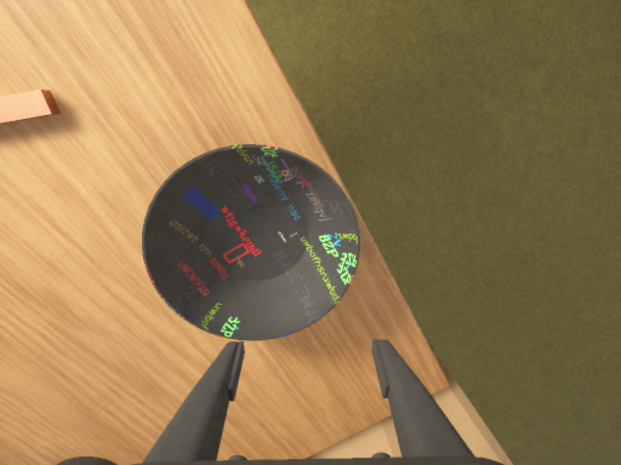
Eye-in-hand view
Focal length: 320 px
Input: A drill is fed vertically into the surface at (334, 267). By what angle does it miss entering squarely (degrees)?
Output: 49
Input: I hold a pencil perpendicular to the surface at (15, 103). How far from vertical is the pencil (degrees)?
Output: 0
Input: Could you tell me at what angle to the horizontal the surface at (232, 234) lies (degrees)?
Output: 0
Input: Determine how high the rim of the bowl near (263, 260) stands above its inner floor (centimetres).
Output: 4.2
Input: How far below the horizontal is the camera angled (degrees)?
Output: 68
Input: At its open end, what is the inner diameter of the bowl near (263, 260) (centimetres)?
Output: 16.6
